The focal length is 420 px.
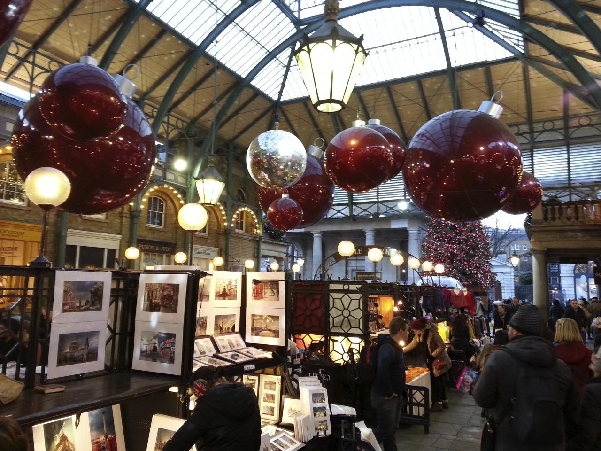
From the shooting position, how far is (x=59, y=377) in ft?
7.27

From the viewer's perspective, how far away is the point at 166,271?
279 centimetres

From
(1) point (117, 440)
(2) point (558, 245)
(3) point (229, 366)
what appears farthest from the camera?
(2) point (558, 245)

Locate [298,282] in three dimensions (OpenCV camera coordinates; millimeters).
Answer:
(-23, 781, 5754)

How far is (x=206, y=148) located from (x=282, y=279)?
1327cm

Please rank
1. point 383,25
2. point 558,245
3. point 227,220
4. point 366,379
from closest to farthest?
1. point 366,379
2. point 558,245
3. point 383,25
4. point 227,220

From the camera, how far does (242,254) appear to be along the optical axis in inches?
766

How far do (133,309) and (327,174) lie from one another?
5.54ft

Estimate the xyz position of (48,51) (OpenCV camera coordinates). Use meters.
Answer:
(-6.94, -4.79, 11.49)

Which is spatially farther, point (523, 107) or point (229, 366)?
point (523, 107)

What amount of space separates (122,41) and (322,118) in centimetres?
1002

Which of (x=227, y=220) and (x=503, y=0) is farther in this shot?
(x=227, y=220)

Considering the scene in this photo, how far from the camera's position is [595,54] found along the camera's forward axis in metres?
9.89

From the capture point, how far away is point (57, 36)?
11.1 metres

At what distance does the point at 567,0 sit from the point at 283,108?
12404mm

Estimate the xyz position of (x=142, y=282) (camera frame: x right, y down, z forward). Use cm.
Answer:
(-105, 37, 276)

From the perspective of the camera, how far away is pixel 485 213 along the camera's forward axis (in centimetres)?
255

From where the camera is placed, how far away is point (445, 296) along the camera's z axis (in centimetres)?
1098

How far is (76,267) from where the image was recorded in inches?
505

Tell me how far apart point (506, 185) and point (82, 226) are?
12849mm

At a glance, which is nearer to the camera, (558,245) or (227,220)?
(558,245)

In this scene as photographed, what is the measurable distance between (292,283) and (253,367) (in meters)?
2.06

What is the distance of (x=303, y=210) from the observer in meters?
3.89
